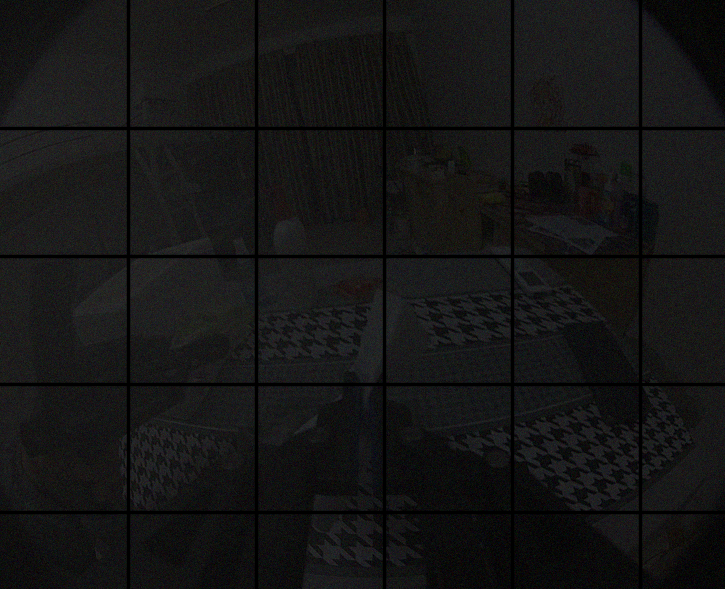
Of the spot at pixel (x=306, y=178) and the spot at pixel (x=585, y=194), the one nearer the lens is the spot at pixel (x=585, y=194).
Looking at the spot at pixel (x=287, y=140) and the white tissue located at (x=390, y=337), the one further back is the spot at pixel (x=287, y=140).
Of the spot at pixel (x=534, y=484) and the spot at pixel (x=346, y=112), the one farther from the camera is the spot at pixel (x=346, y=112).
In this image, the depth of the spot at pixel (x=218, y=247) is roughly 9.7 ft.
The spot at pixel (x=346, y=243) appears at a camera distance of 9.6 ft.
